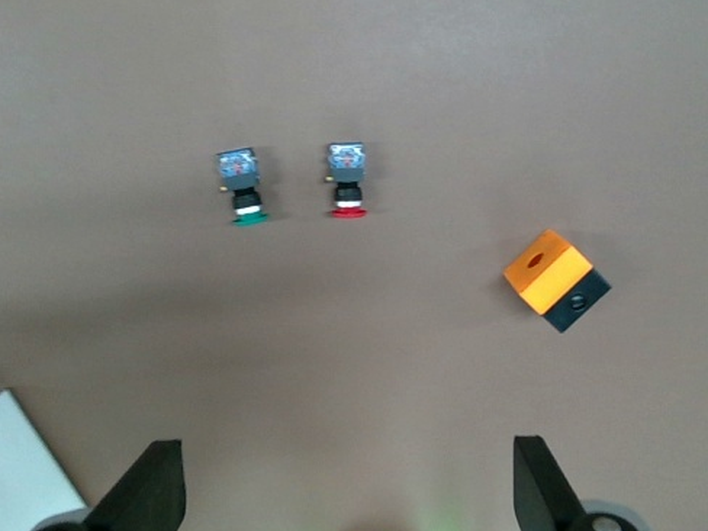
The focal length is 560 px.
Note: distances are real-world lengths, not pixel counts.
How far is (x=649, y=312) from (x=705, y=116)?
0.753 feet

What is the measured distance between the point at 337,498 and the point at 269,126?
47.1 centimetres

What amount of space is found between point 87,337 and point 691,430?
0.747 m

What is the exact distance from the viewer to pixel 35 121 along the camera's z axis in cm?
59.0

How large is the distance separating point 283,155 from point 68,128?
0.223 metres

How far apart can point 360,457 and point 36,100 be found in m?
0.543

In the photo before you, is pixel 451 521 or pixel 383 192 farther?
pixel 451 521

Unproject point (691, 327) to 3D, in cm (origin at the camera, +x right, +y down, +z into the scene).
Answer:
(40.5, 7.4, 65.0)

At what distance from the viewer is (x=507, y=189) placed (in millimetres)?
603

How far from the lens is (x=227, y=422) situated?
0.698 m

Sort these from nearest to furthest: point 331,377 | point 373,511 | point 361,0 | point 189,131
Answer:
point 361,0 < point 189,131 < point 331,377 < point 373,511

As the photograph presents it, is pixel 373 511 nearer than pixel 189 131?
No

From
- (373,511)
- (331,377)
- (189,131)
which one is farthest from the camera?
(373,511)

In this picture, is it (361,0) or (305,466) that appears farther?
(305,466)

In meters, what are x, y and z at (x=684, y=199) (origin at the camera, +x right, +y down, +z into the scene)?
(0.369, -0.074, 0.602)

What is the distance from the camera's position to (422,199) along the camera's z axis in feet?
1.997

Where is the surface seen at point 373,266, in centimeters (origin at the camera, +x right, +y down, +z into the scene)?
(2.3, 0.0, 63.3)

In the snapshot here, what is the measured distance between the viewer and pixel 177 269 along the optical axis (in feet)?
2.091

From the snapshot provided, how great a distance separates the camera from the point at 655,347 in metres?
0.659

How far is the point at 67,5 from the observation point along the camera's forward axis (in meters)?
0.555

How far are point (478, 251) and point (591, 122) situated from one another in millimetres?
184

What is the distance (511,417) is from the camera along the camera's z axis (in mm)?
692

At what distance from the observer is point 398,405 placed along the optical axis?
688 mm
